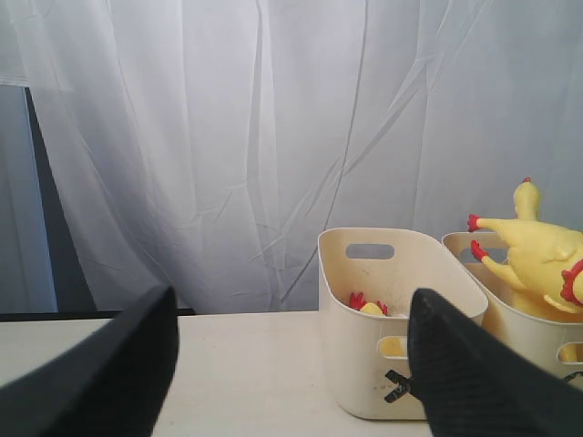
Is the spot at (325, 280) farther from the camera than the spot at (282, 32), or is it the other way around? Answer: the spot at (282, 32)
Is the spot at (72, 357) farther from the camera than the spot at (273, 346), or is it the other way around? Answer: the spot at (273, 346)
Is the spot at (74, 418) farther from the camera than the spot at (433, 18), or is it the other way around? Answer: the spot at (433, 18)
